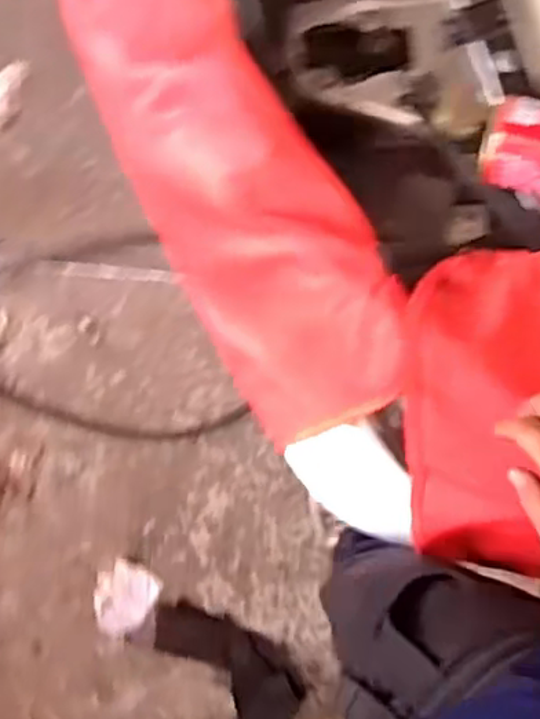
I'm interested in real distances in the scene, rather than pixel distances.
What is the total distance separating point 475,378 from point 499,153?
166 millimetres

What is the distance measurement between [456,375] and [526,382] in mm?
53

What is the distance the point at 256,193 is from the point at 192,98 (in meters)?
0.095

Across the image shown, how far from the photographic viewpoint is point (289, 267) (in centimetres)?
71.0

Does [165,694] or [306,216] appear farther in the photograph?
[165,694]

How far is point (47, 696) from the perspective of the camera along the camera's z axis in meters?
1.478

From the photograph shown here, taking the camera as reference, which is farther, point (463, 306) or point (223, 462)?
point (223, 462)

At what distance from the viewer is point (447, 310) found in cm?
62.9

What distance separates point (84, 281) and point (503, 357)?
1.095 metres

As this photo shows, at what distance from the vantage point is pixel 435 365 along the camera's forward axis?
63.8 centimetres

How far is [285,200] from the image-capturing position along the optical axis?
68.1 centimetres

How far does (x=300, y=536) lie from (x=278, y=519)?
1.89 inches

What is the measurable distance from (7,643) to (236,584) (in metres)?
0.395

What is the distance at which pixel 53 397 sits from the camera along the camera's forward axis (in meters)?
1.553

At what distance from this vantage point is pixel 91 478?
4.950 ft

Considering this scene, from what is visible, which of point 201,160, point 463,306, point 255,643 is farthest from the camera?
point 255,643

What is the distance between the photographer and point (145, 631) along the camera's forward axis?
1.491 metres

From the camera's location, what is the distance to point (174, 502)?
4.928 feet

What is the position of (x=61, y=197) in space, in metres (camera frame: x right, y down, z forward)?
(-0.379, -0.303, 1.595)

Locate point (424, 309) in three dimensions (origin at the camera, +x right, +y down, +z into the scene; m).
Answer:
(0.121, -0.040, 0.637)

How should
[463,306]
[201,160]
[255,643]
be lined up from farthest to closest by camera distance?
[255,643]
[201,160]
[463,306]

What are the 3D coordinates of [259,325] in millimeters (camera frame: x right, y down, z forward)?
(-7, -34, 828)

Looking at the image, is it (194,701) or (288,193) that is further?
(194,701)
